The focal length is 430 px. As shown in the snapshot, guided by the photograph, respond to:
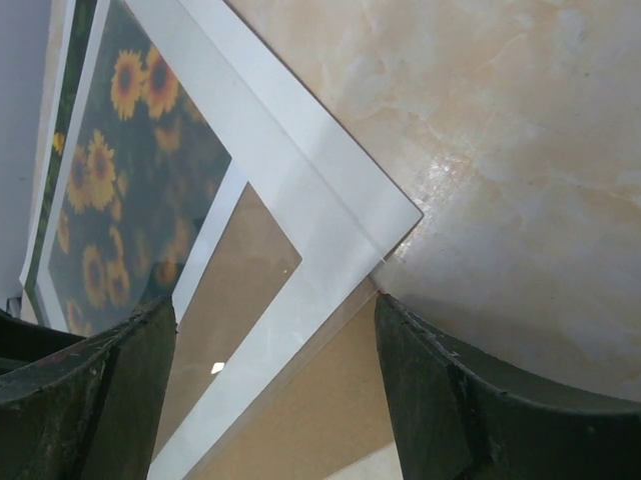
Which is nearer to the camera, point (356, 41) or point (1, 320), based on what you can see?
point (356, 41)

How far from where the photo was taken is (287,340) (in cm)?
18.8

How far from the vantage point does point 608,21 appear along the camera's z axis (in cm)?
10.6

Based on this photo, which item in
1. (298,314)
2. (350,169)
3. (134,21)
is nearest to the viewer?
(350,169)

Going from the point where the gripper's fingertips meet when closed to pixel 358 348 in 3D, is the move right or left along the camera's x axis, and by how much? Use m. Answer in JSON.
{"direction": "right", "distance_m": 0.029}

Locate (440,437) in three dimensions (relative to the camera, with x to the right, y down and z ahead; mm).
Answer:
(25, 41, 91)

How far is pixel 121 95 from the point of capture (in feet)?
0.947

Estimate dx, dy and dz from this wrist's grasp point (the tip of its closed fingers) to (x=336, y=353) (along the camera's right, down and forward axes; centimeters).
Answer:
(2.2, 2.3, 2.2)

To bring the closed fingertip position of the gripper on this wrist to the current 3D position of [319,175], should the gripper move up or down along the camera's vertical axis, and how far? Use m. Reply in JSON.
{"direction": "up", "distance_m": 0.047}

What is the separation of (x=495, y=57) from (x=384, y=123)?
39 millimetres

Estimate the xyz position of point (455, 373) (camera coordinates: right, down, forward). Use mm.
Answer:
(26, 26, 85)

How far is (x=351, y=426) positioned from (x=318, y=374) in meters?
0.023

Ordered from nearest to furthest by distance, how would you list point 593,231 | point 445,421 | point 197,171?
point 445,421, point 593,231, point 197,171

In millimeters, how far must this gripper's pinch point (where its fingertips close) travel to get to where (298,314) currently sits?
37

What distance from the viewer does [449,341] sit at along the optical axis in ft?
0.339

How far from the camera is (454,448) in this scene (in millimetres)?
83

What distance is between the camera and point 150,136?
262 millimetres

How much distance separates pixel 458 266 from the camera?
0.441 feet

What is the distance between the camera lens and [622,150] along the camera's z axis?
0.106 meters

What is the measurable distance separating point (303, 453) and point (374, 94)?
5.87 inches

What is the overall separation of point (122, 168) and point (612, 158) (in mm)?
282

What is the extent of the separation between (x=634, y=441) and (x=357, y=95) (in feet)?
0.435

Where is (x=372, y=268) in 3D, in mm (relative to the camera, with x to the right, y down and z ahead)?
(18, 10, 156)

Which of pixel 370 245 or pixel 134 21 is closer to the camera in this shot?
pixel 370 245

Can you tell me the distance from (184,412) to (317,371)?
0.125m

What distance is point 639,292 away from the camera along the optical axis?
10.5 centimetres

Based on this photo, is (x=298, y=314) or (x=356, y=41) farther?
(x=298, y=314)
